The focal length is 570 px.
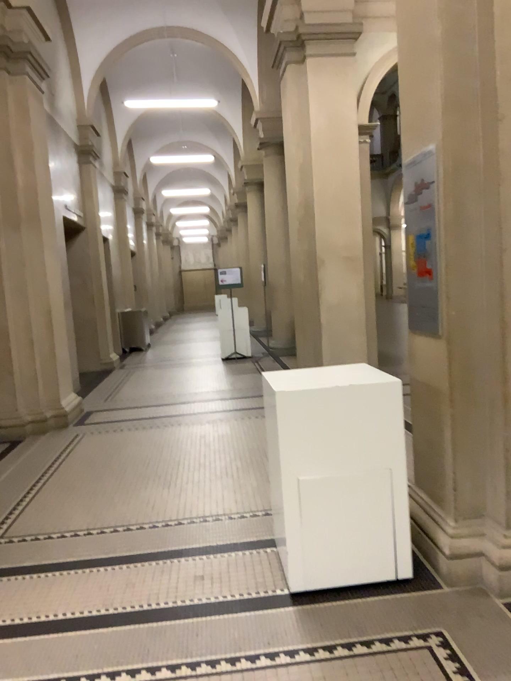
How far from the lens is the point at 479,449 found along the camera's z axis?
273cm

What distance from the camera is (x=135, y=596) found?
281cm

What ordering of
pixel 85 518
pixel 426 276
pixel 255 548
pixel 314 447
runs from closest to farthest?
pixel 314 447 < pixel 426 276 < pixel 255 548 < pixel 85 518

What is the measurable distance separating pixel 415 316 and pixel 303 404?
2.71 feet

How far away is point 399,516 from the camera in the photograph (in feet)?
8.96

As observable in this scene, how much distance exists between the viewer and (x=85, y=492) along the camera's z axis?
168 inches

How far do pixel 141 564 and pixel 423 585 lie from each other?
4.87 ft

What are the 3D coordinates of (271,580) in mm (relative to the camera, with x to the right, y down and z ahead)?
(75, 1217, 2873)

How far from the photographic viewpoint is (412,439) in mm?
3115

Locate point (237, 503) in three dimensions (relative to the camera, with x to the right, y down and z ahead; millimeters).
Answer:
(-135, 1124, 3898)

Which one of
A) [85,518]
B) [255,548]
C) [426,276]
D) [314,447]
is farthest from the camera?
[85,518]

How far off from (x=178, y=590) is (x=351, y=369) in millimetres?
1395

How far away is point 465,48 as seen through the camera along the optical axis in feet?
8.32

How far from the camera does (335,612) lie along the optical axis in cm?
256

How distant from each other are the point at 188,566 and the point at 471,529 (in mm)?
1467

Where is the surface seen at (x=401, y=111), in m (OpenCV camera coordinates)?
(0.77, -1.20, 3.01)

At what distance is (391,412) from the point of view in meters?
2.68

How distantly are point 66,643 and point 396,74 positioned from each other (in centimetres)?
324

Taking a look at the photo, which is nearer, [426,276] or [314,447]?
[314,447]

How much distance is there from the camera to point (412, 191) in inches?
110

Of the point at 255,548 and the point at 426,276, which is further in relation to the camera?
the point at 255,548

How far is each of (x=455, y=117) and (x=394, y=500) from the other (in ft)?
5.93

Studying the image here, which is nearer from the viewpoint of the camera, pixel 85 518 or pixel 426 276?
pixel 426 276
